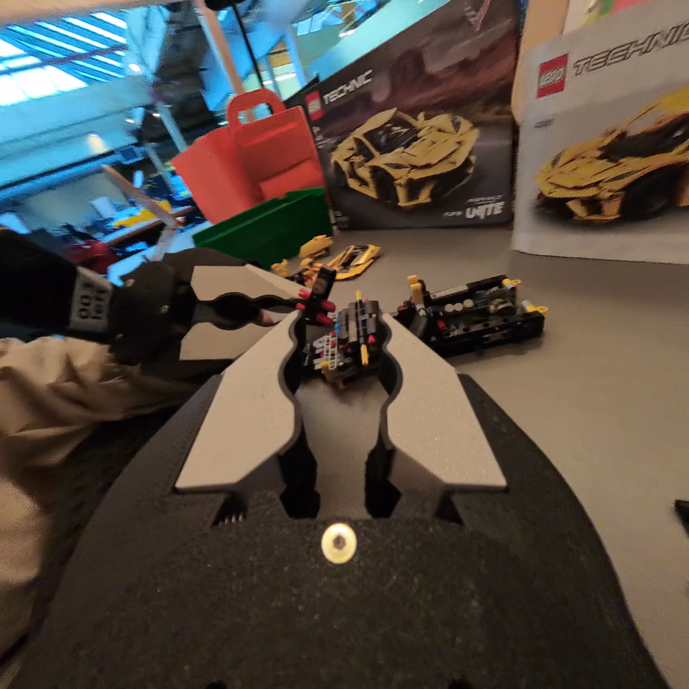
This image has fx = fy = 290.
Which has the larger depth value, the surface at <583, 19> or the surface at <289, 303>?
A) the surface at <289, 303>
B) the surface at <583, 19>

B) the surface at <583, 19>

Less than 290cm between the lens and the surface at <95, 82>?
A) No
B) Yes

A) No

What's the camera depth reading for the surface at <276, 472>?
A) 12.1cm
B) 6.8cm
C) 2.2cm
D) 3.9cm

B) 6.8cm

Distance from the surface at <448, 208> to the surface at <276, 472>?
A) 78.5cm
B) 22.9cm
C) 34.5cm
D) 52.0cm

D) 52.0cm

